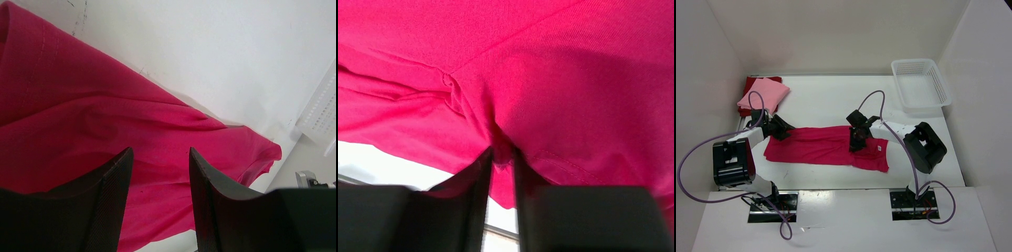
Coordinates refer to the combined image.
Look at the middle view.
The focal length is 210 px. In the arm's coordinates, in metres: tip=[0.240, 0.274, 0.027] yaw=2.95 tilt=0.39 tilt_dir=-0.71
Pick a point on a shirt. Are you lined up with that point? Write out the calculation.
Shirt: pixel (548, 79)
Going straight down, the gripper lands at: (502, 150)
Gap right in the picture ≈ 0.026 m
Gap up in the picture ≈ 0.061 m
Picture right, in the arm's axes = (cos(yaw), sin(yaw)) = (cos(2.95), sin(2.95)) = (-0.982, 0.190)
Picture up, in the arm's axes = (-sin(yaw), cos(yaw)) = (-0.190, -0.982)
Move = gap right · picture right + gap up · picture up = 0.026 · (-0.982, 0.190) + 0.061 · (-0.190, -0.982) = (-0.037, -0.055) m
Target = tip + move = (0.240, 0.274) + (-0.037, -0.055) = (0.203, 0.219) m
Length of the move = √((-0.037)² + (-0.055)²) = 0.066 m
Lined up (within 0.02 m)? 0.066 ≥ 0.02, so no
